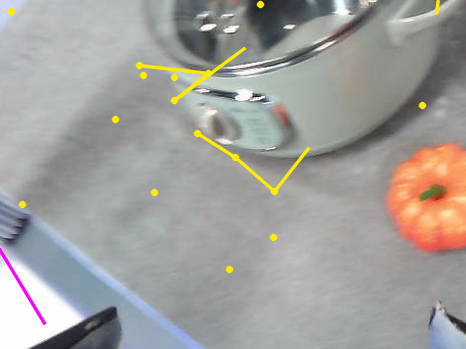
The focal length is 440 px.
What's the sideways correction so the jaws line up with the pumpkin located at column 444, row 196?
0.123 m right
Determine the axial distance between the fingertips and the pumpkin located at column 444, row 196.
0.194 m
